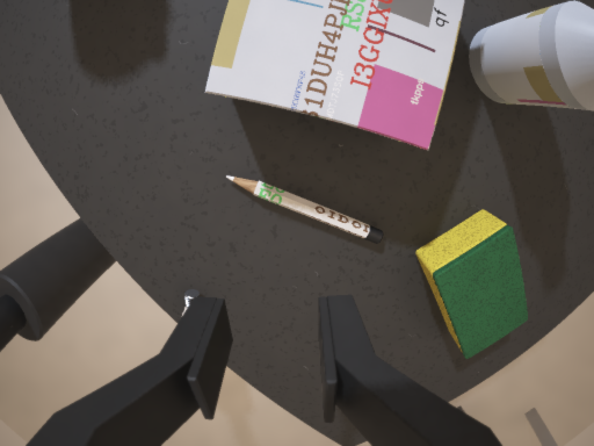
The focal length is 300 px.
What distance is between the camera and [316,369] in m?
0.259

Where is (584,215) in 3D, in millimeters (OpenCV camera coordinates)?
(282, -7, 205)

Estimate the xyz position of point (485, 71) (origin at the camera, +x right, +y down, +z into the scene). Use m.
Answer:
(0.121, -0.097, 0.153)

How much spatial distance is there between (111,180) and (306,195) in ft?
0.475

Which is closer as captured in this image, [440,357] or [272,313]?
[272,313]

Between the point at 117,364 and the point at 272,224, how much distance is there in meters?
1.474

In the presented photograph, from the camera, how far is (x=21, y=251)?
0.987 meters

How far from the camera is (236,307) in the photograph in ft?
0.765

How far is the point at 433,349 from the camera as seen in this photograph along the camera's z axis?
0.253 metres

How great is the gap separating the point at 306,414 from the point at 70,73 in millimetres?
386

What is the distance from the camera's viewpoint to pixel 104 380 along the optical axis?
1254mm

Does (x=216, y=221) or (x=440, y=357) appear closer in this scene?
(x=216, y=221)

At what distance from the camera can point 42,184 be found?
882 millimetres

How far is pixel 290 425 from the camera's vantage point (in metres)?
1.327

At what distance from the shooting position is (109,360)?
1.190 m

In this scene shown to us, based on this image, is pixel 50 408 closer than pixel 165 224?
No

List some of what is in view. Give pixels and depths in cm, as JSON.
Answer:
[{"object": "bottle", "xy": [538, 58], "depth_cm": 10.1}, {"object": "pencil", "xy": [310, 209], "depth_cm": 19.5}, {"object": "box", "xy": [341, 60], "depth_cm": 11.9}, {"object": "sponge", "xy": [477, 281], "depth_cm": 18.0}]

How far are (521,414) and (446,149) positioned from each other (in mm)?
2404
